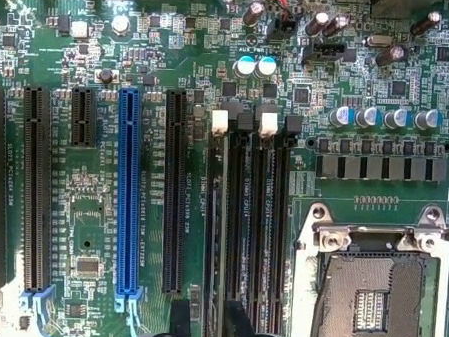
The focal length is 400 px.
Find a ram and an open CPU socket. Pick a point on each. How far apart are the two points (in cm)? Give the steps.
Ram: pixel (222, 241), depth ≈ 18.2 cm
Open CPU socket: pixel (373, 294), depth ≈ 18.6 cm
Difference in the image plane ≈ 7.7 cm
Depth difference = 18.6 − 18.2 = 0.4 cm
Straight-line distance = √(difference in the image plane² + depth difference²) = √(7.7² + 0.4²) = 7.7 cm
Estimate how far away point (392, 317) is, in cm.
18.7
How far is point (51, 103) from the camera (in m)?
0.177
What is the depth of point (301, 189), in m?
0.183
